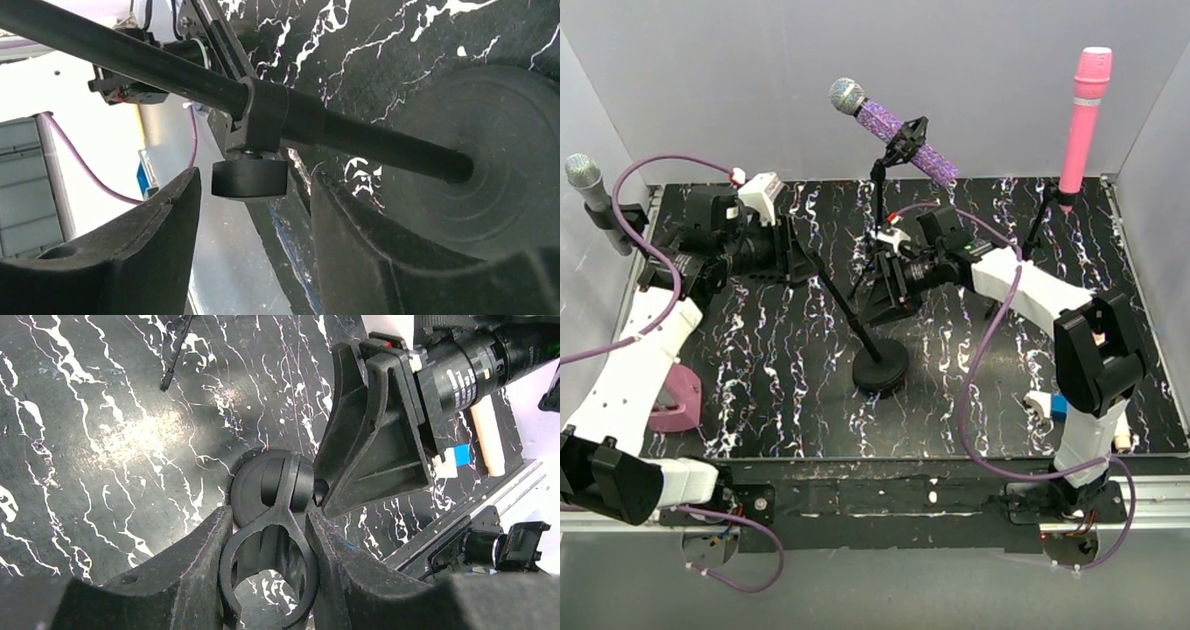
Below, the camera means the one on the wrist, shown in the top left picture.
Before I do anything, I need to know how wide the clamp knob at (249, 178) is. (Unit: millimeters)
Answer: 13 mm
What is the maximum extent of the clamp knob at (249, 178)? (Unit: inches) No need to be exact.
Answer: 1 in
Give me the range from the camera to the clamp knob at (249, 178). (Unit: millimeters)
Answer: 133 mm
